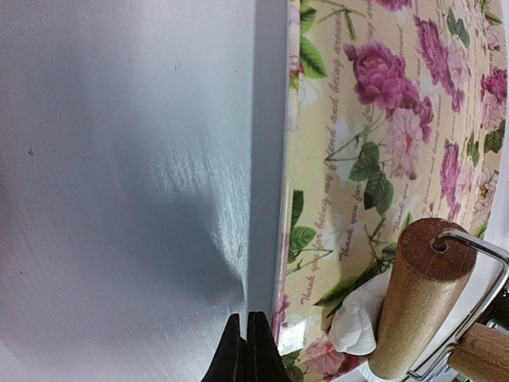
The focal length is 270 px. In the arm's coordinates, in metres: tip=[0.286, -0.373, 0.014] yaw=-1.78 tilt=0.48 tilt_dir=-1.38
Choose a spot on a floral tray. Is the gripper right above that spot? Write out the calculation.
Floral tray: at (398, 93)
Where the gripper would land: (238, 309)
Error right in the image: about 0.075 m
Error up in the image: about 0.086 m
Image right, in the arm's axes = (cos(yaw), sin(yaw)) = (cos(-1.78), sin(-1.78)) = (-0.208, -0.978)
Image up, in the arm's axes = (-sin(yaw), cos(yaw)) = (0.978, -0.208)
Move = error right * image right + error up * image up = 0.075 * (-0.208, -0.978) + 0.086 * (0.978, -0.208) = (0.069, -0.091) m
Target = tip + move = (0.286, -0.373) + (0.069, -0.091) = (0.355, -0.464) m
Distance to move = sqrt(0.069^2 + (-0.091)^2) = 0.114 m
Lined up (within 0.02 m)? 0.114 >= 0.02, so no
